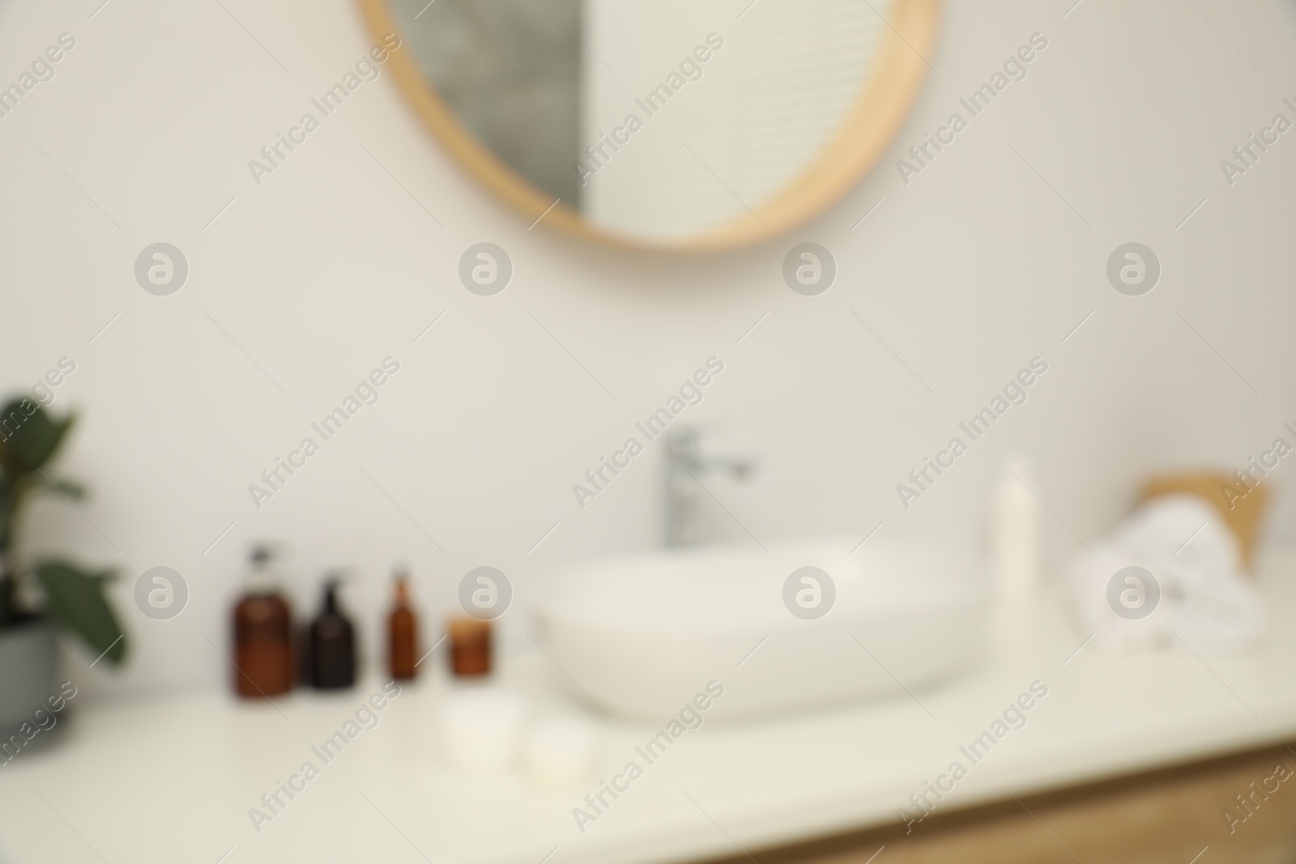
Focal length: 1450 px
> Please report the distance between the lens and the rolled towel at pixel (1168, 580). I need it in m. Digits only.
1.714
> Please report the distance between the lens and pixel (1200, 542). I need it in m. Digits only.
1.720
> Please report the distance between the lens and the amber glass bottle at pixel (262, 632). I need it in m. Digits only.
1.497
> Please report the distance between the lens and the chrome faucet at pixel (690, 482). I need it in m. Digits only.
1.750
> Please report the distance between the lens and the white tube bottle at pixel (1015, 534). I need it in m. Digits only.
1.888
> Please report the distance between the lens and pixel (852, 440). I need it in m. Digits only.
1.870
